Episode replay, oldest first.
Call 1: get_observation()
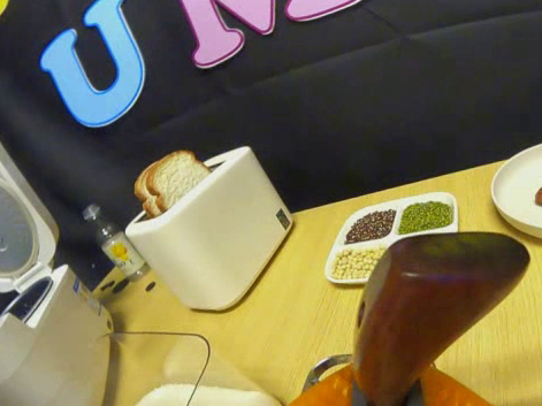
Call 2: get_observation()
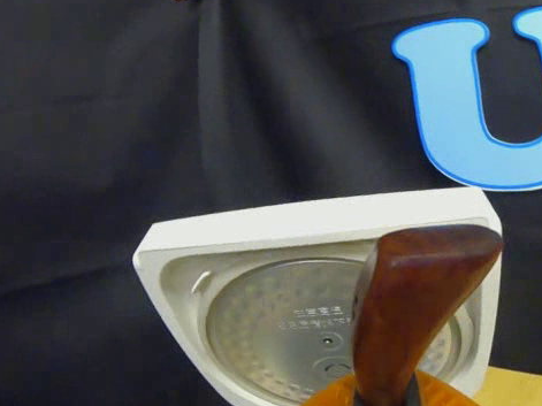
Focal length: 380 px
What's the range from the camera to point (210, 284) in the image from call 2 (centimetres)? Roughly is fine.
24
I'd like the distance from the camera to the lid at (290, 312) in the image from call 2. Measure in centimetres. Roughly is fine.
24
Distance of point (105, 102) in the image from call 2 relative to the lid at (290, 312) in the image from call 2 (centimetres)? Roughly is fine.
81
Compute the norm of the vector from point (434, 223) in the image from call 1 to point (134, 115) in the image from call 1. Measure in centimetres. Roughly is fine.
69
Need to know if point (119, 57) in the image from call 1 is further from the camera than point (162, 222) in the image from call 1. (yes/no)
Yes
